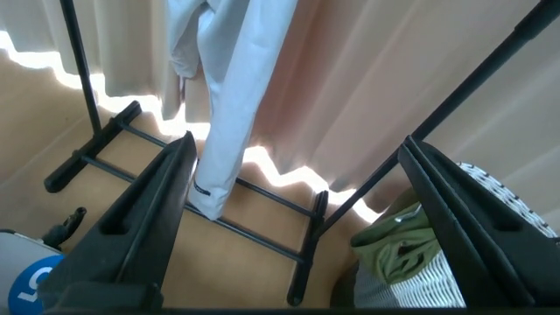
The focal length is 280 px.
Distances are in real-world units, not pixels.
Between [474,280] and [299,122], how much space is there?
28.52 inches

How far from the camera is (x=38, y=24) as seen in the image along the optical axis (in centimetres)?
73.0

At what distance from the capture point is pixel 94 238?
0.09 m

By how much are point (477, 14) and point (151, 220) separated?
2.139ft

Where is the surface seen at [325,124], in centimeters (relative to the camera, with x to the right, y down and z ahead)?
(13.0, -9.3, 79.2)

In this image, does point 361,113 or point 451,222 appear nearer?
point 451,222

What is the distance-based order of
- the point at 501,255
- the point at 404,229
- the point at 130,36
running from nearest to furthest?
the point at 501,255, the point at 404,229, the point at 130,36

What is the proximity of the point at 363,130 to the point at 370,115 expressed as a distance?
58 mm

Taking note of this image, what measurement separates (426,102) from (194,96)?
0.62 meters

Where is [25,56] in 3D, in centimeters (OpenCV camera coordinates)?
(-75.7, -30.4, 83.0)

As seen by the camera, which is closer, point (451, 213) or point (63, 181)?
point (451, 213)

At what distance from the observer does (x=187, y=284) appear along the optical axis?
701 mm

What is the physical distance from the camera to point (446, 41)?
0.56 metres

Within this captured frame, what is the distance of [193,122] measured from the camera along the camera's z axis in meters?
0.92

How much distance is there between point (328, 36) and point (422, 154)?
538 mm

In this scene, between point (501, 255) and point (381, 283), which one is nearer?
point (501, 255)

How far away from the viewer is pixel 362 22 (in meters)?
0.57

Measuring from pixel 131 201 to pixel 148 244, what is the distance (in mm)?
21

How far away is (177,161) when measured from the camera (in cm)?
13.5

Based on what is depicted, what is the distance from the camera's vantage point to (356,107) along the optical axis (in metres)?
0.73

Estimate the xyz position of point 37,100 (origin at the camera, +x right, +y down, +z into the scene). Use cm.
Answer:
(-70.6, -16.9, 81.1)

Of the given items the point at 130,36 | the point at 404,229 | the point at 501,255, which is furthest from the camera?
the point at 130,36

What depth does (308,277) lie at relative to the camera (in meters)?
0.79
